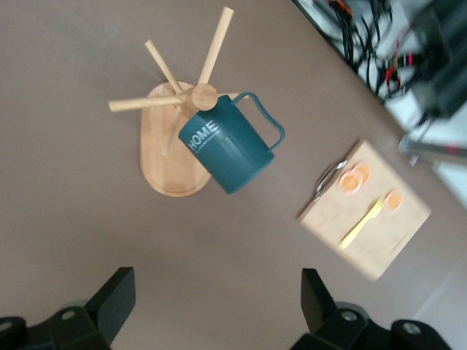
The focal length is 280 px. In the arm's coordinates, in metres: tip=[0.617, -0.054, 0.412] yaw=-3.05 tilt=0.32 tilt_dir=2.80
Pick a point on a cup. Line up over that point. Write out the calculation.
Cup: at (220, 136)
Going straight down, the gripper lands at: (168, 167)
Error right in the image ~ 0.045 m
Error up in the image ~ 0.073 m
Image right, in the arm's axes = (cos(yaw), sin(yaw)) = (cos(-3.05), sin(-3.05)) = (-0.996, -0.091)
Image up, in the arm's axes = (-sin(yaw), cos(yaw)) = (0.091, -0.996)
Move = error right * image right + error up * image up = 0.045 * (-0.996, -0.091) + 0.073 * (0.091, -0.996) = (-0.038, -0.077) m
Goal = tip + move = (0.617, -0.054) + (-0.038, -0.077) = (0.579, -0.131) m
Length of the move = sqrt((-0.038)**2 + (-0.077)**2) = 0.086 m
Lined up before moving (within 0.02 m)? 0.086 >= 0.02, so no
